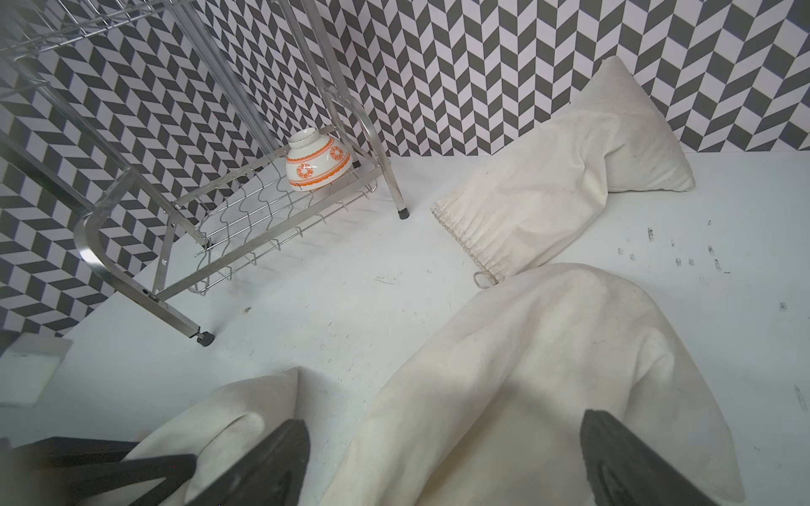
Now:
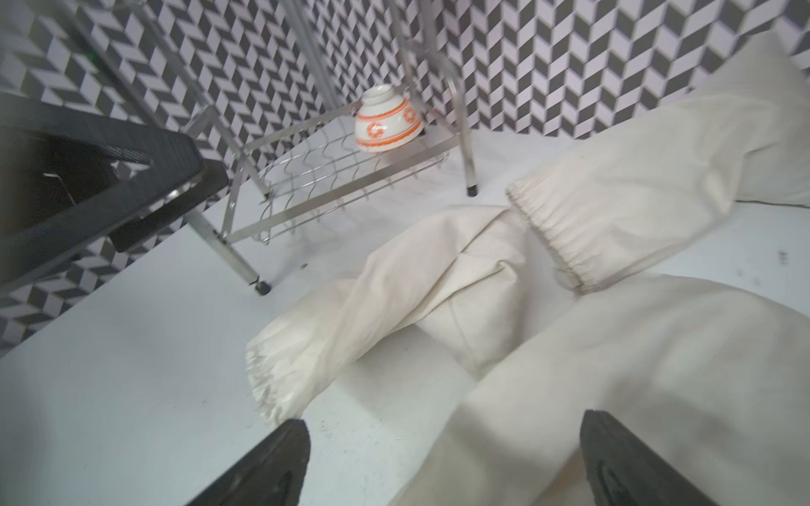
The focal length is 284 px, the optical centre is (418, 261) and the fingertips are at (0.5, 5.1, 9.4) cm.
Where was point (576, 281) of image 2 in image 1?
[493, 281]
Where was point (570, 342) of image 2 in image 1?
[456, 332]
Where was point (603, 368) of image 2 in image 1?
[477, 350]
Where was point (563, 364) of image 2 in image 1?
[449, 352]
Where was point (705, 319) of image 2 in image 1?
[560, 296]
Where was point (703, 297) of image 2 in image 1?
[554, 277]
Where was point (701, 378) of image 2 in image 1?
[556, 344]
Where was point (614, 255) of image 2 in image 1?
[521, 253]
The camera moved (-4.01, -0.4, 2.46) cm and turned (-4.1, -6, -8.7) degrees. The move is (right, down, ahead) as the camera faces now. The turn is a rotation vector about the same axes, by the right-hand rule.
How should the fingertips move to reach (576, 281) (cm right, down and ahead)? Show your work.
In image 1: (493, 281)
Lens distortion: small
With the camera's turn undone = (493, 281) rotated by (4.1, 6, 8.7) degrees = (523, 275)
Parallax in x = 523 − 576 = -53 px
Pixels from centre = 523 − 418 = 105 px
Depth = (focal length × move right − pixels from centre × move ahead) / parallax = (284 × (-4.01) − 105 × 2.46) / (-53) = (-1138.84 − 258.3) / (-53) = -1397.14 / (-53) = 26.4 cm
Right of the camera ≈ 14.6 cm
Down from the camera ≈ 1.7 cm
From the fingertips = (right, down, depth) − fingertips = (14.6, 1.7, 26.4) − (0.5, 5.1, 9.4) = (14.1, -3.4, 17.0) cm
Would the fingertips close on that exact spot? no
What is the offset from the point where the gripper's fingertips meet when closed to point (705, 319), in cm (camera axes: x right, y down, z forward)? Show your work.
In image 1: (560, 296)
Lens distortion: small
With the camera's turn undone = (560, 296) rotated by (4.1, 6, 8.7) degrees = (592, 301)
Parallax in x = 592 − 705 = -113 px
Pixels from centre = 592 − 418 = 174 px
Depth = (focal length × move right − pixels from centre × move ahead) / parallax = (284 × (-4.01) − 174 × 2.46) / (-113) = (-1138.84 − 428.04) / (-113) = -1566.88 / (-113) = 13.9 cm
Right of the camera = (x − centre x) × depth / focal length = (705 − 418) × 13.9 / 284 = 14.0 cm
Down from the camera = (y − centre y) × depth / focal length = (319 − 261) × 13.9 / 284 = 2.8 cm
From the fingertips = (right, down, depth) − fingertips = (14.0, 2.8, 13.9) − (0.5, 5.1, 9.4) = (13.5, -2.3, 4.5) cm
Would the fingertips close on that exact spot? no
